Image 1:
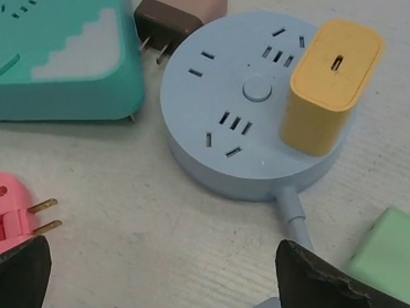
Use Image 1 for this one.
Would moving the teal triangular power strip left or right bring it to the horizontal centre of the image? right
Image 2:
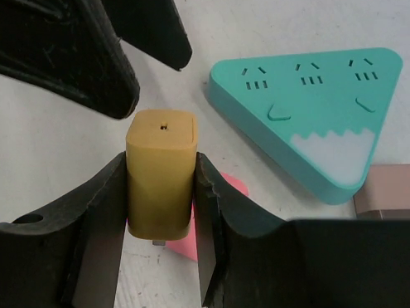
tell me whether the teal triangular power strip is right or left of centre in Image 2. right
